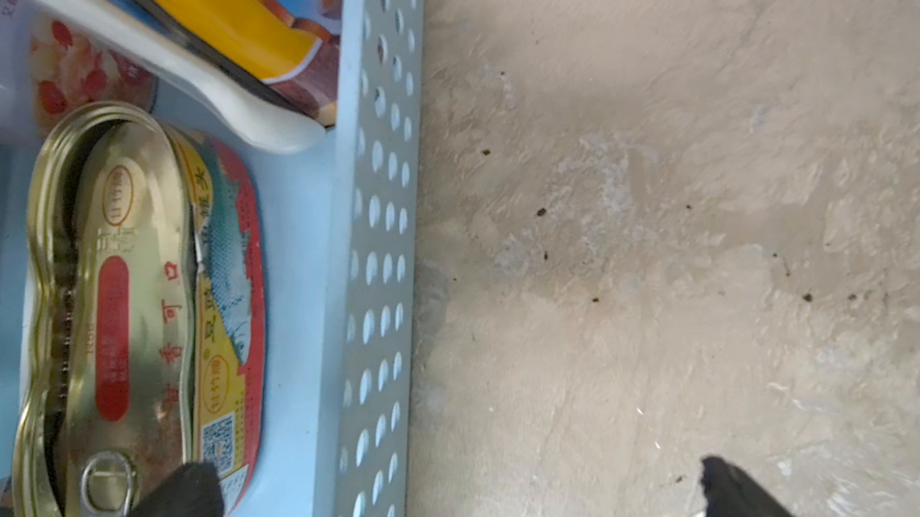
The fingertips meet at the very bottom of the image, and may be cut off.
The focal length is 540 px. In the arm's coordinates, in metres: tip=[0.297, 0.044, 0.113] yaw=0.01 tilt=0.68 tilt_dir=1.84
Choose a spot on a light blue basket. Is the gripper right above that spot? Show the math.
Light blue basket: at (340, 254)
Spot straight below the gripper: (519, 404)
Gap right in the picture: about -0.034 m
Gap up in the picture: about 0.042 m
Picture right, in the arm's axes = (cos(yaw), sin(yaw)) = (cos(0.01), sin(0.01)) = (1.000, 0.010)
Picture up, in the arm's axes = (-sin(yaw), cos(yaw)) = (-0.010, 1.000)
Move = gap right * picture right + gap up * picture up = -0.034 * (1.000, 0.010) + 0.042 * (-0.010, 1.000) = (-0.034, 0.042) m
New position = tip + move = (0.297, 0.044) + (-0.034, 0.042) = (0.263, 0.086) m
Distance to move = sqrt((-0.034)^2 + 0.042^2) = 0.054 m
Lined up (within 0.02 m)? 0.054 >= 0.02, so no
